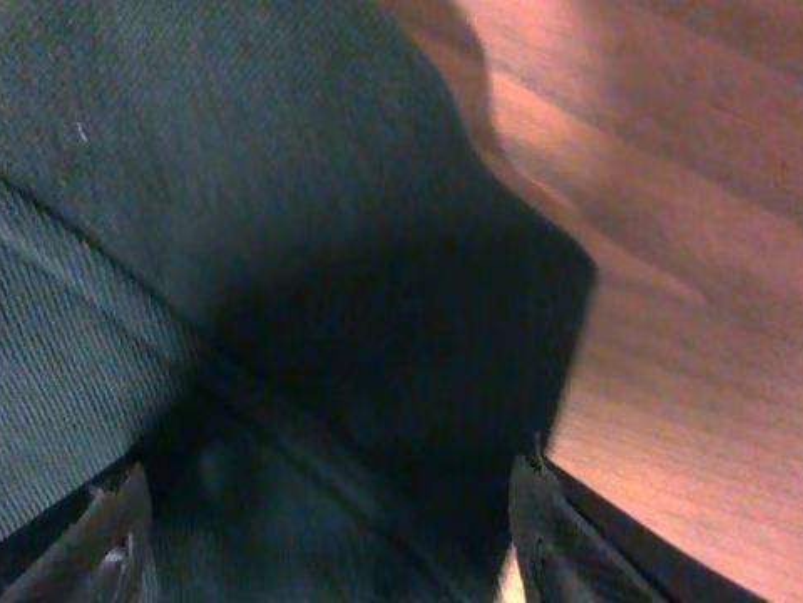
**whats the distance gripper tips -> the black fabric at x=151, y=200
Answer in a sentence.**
The black fabric at x=151, y=200 is located 7.2 cm from the end effector's fingertips.

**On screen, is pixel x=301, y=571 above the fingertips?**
No.

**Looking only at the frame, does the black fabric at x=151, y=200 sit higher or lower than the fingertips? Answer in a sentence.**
In the frame, the black fabric at x=151, y=200 appears higher than the fingertips.

